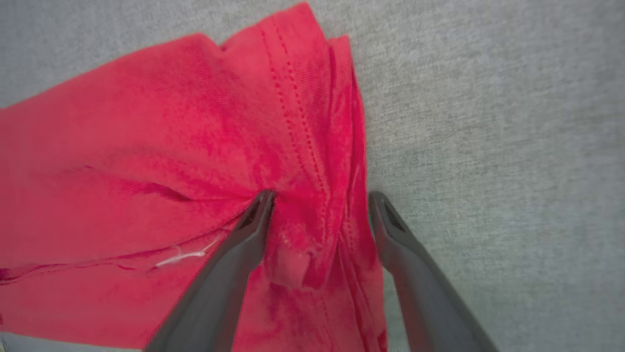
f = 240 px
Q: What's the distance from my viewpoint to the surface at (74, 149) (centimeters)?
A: 11 centimeters
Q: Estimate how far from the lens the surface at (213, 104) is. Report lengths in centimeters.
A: 9 centimeters
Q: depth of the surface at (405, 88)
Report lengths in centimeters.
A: 9 centimeters
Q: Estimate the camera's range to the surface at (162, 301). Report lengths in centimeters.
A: 12 centimeters
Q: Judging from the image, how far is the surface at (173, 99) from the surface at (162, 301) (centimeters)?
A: 10 centimeters
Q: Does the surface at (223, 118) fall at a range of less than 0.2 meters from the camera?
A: yes
